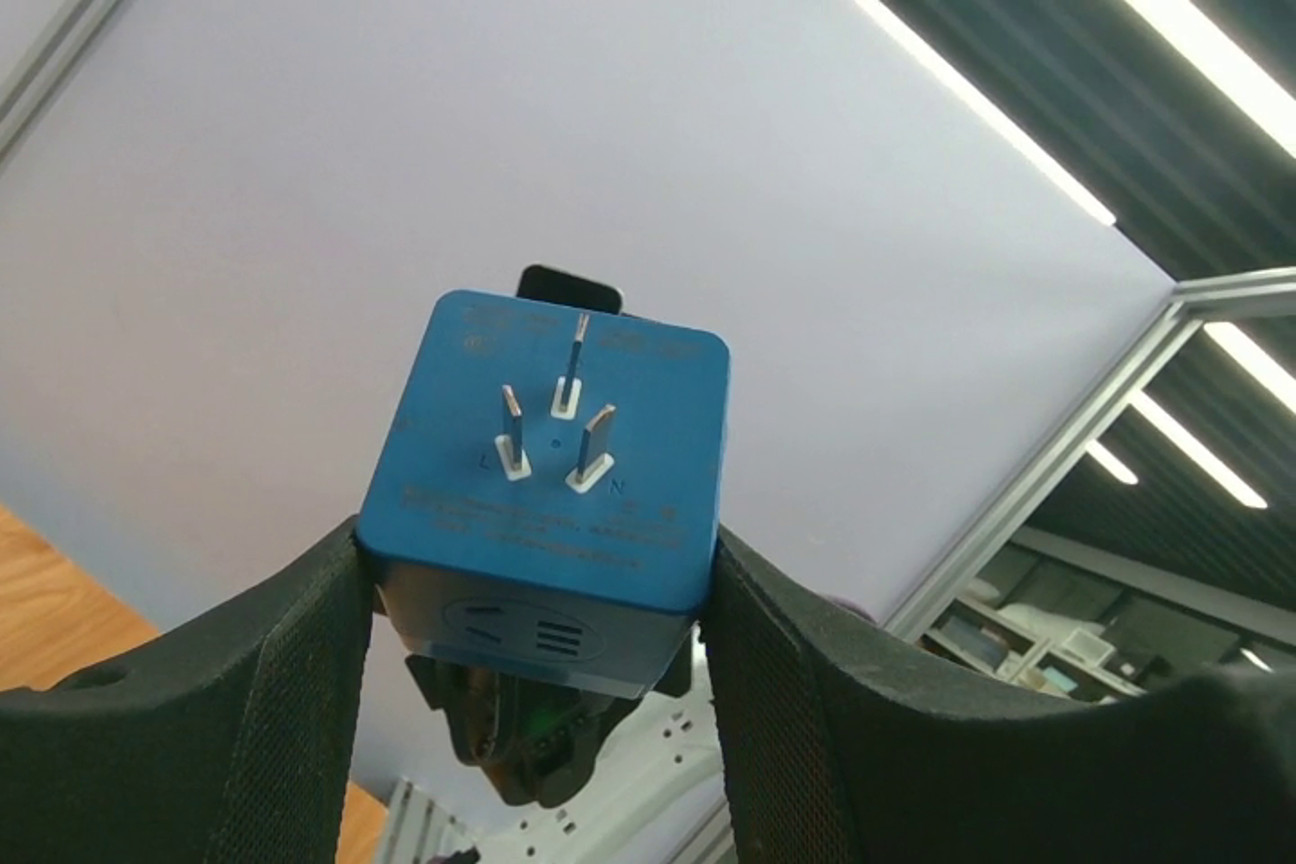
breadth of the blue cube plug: 0.057 m
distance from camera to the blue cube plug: 0.127 m
